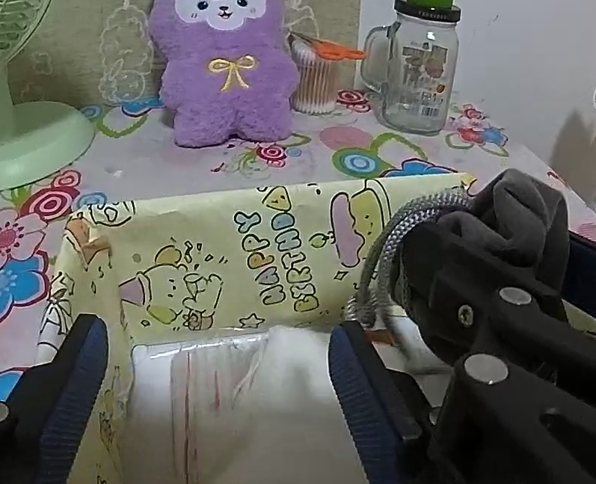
How far away from the viewer does point 306,392 sit?
around 165 mm
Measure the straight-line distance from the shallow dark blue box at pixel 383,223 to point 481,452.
I can't spot any shallow dark blue box.
Tell me the distance from the viewpoint to the yellow cartoon-print box at pixel 211,207.
around 190 mm
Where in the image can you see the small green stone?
This image doesn't seem to have a small green stone in it.
